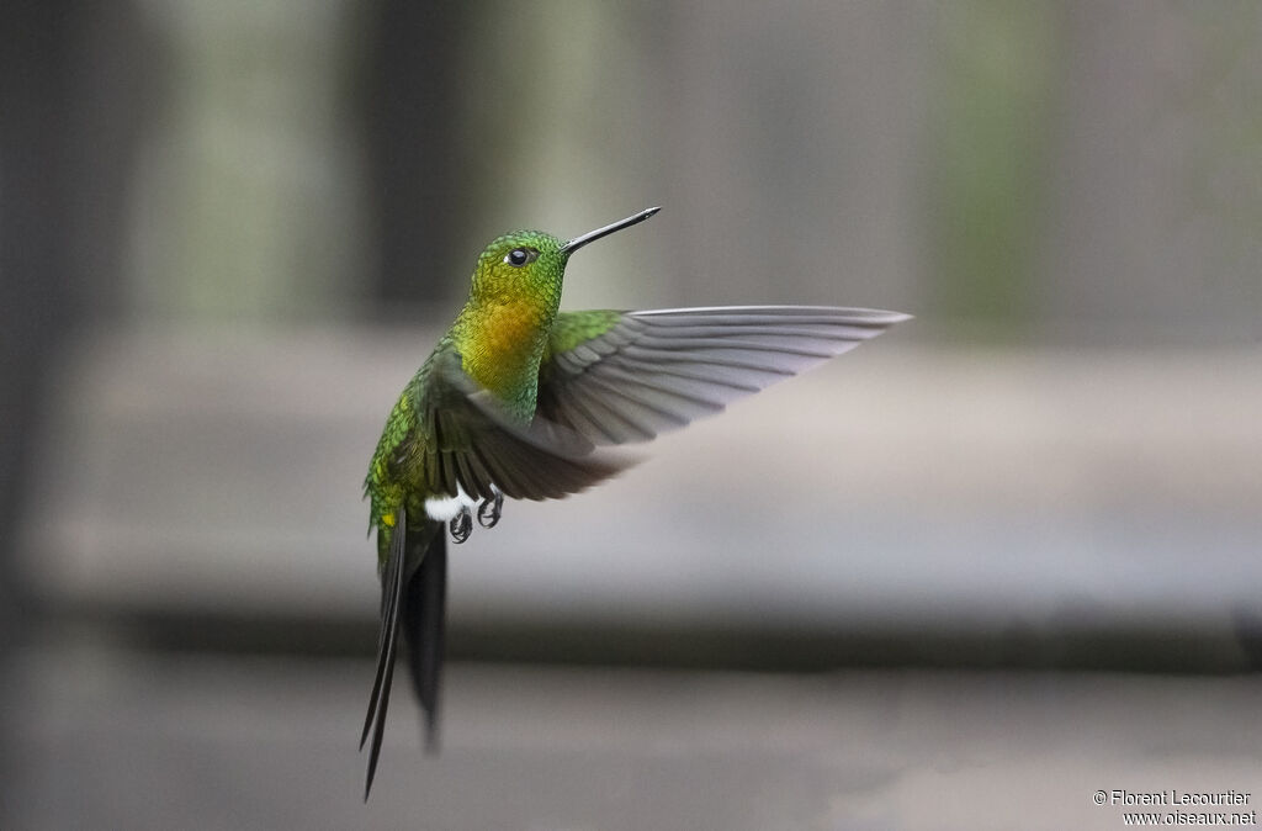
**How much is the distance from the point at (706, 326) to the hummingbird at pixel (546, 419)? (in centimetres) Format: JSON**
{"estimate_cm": 3.7}

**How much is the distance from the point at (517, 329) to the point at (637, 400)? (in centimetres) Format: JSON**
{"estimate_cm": 4.9}

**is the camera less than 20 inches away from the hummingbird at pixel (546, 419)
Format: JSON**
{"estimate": true}

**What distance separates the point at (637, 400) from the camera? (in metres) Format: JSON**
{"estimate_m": 0.409}

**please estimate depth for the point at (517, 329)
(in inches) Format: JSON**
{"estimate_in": 14.4}

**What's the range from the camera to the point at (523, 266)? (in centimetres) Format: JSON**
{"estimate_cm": 35.9}

